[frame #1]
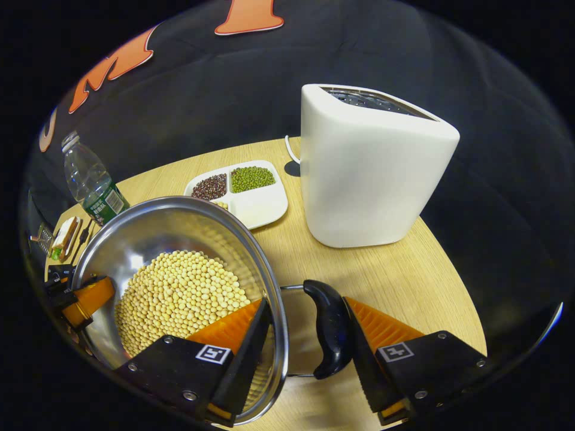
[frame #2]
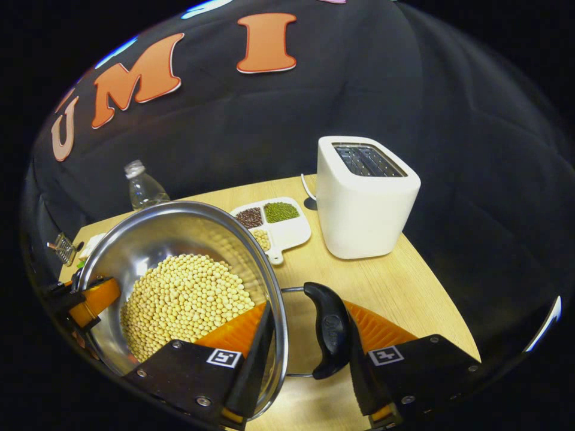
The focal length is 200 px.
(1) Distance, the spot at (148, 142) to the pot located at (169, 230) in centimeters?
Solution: 40
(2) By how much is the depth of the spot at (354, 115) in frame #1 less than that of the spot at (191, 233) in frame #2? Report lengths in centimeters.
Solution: 12
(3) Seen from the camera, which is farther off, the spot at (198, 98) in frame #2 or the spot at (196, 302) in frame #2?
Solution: spot at (198, 98) in frame #2
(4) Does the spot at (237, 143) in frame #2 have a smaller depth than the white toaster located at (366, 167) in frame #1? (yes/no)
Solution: No
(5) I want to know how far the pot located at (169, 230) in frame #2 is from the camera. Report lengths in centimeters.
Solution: 22
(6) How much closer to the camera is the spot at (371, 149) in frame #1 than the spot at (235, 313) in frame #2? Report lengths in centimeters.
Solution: 6
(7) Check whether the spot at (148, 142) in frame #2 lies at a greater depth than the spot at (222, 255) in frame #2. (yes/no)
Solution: Yes
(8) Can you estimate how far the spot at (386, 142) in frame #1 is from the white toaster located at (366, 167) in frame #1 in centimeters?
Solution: 3
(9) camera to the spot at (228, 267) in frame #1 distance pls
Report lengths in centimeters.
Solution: 19
